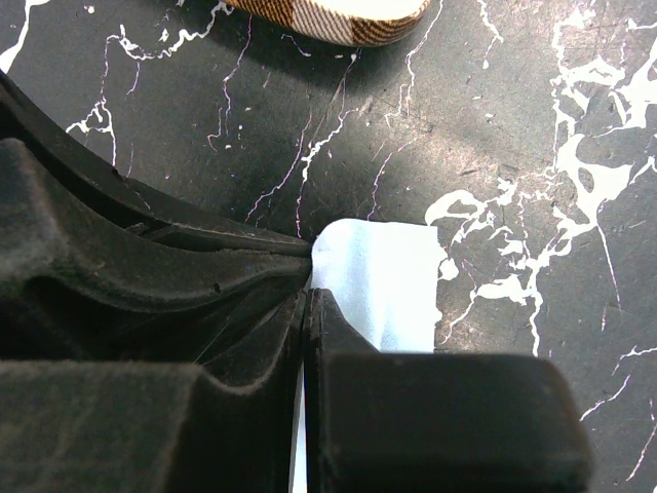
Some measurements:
What's the 3D distance pixel column 497, row 77 to pixel column 246, row 138? [cm] No need to be exact. Tell me briefly.
The distance is about 10 centimeters.
What's the 3D distance pixel column 523, row 301 to pixel column 8, row 256? [cm] No need to be exact. Tell me briefly.
The distance is about 16 centimeters.
What's the 3D distance pixel column 288, row 435 to pixel column 600, row 376? [cm] No need to be exact. Tell me briefly.
The distance is about 13 centimeters.
